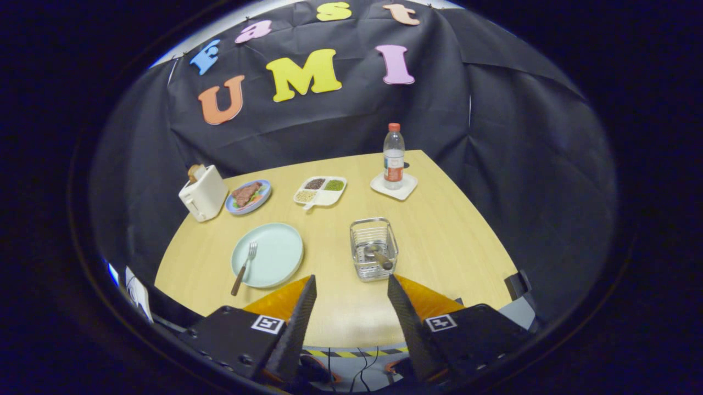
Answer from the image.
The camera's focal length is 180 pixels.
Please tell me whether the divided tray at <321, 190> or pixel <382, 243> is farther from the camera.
The divided tray at <321, 190>
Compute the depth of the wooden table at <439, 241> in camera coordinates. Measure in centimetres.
36.5 cm
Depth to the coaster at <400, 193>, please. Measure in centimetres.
51.8 cm
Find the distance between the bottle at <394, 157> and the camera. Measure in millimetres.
468 mm
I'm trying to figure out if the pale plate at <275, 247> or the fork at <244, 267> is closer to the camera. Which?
The fork
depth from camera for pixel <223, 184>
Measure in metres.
0.632 m
